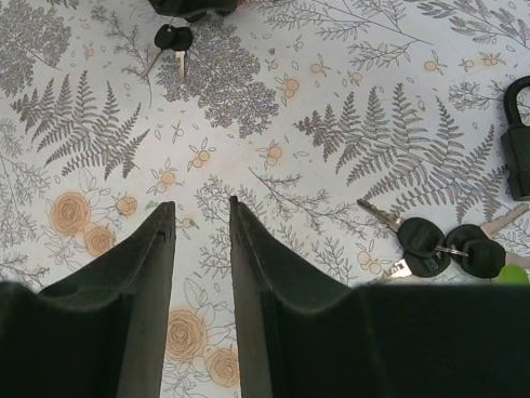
### If the centre marker had to be moved to sit on the small key at (182, 43), should the marker go left or right?
left

### Compared with panning right, does panning the camera left carry less or more chance of the small key at (182, 43) blocking the middle of the view?
more

### If the left and right halves of the photo were swapped, would the padlock at (526, 144) end up in the right half?
no

